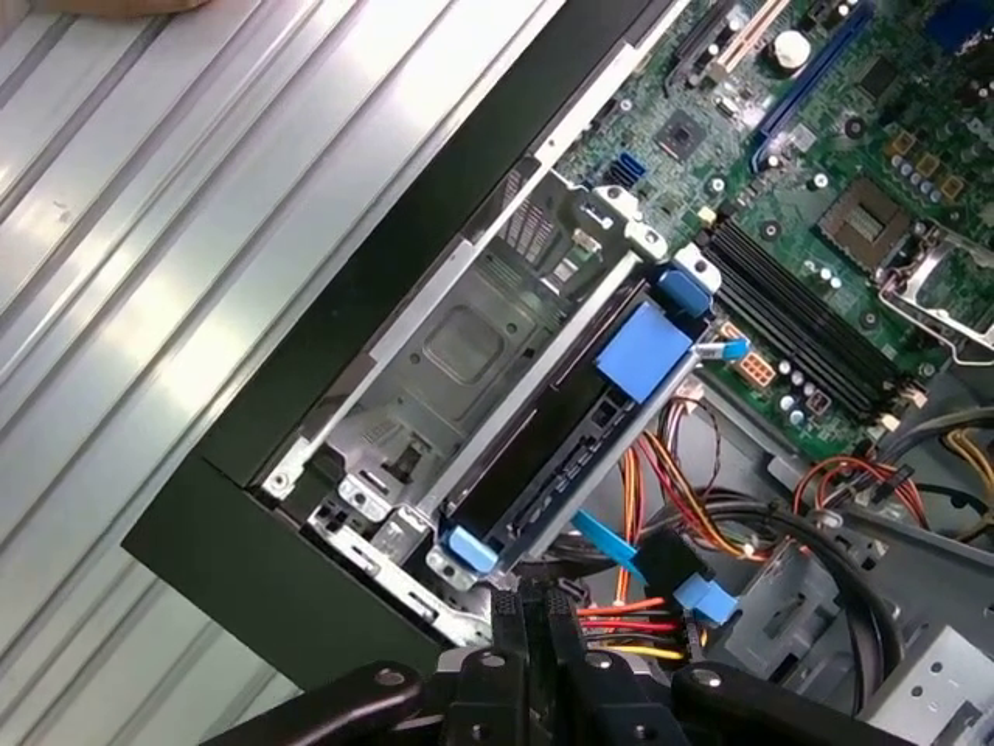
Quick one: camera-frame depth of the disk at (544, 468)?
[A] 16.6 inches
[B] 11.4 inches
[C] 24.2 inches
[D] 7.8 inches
[D]

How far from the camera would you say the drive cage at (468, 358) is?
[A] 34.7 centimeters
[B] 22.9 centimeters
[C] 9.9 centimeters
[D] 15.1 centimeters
[A]

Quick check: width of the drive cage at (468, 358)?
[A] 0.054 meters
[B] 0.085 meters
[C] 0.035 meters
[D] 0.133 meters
[B]

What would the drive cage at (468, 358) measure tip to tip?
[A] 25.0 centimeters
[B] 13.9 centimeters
[B]

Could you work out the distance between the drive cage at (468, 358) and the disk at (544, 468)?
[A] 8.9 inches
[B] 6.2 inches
[B]

